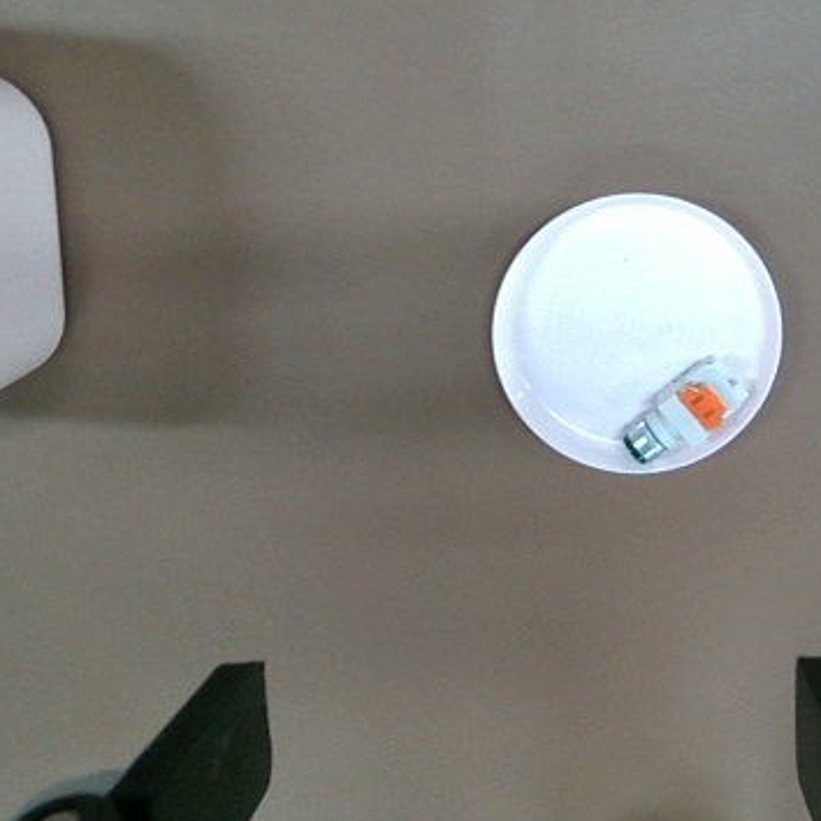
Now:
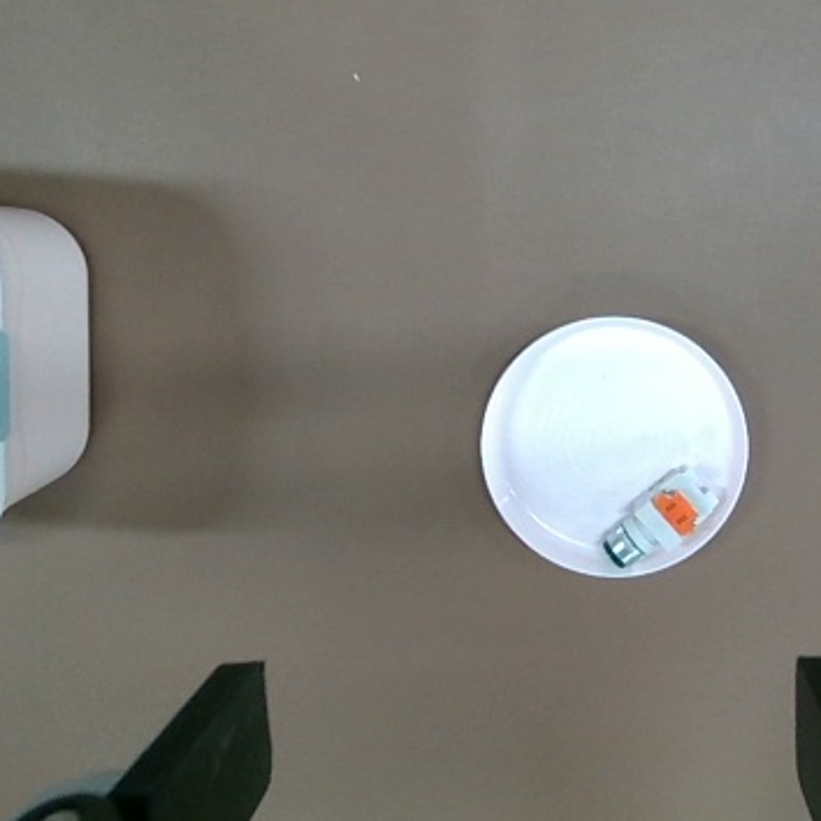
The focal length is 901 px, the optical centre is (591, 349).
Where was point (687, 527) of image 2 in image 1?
[714, 422]
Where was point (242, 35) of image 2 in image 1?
out of view
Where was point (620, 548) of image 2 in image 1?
[642, 443]
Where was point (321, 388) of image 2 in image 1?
[316, 272]
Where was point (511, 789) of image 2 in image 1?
[525, 684]
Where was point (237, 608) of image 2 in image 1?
[235, 505]
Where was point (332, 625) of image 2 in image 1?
[336, 521]
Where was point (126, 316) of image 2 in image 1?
[97, 192]
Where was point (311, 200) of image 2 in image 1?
[299, 60]
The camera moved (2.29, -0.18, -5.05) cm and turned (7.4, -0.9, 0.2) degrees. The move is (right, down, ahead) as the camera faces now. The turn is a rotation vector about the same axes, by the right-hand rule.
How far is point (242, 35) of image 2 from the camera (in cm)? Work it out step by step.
In image 1: out of view, so can't triangulate
Estimated depth: about 61.3 cm
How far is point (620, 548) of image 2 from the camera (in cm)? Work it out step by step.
In image 1: (642, 443)
Lens distortion: small
With the camera's turn undone = (642, 443) rotated by (-7.4, 0.9, -0.2) degrees = (658, 563)
Disparity in x = 658 - 620 = 38 px
Pixels from centre = 658 - 591 = 67 px
Depth = (focal length * move right - pixels from centre * move ahead) / disparity = (901 * 2.29 - 67 * (-5.05)) / 38 = (2063.29 - (-338.35)) / 38 = 2401.64 / 38 = 63.2 cm
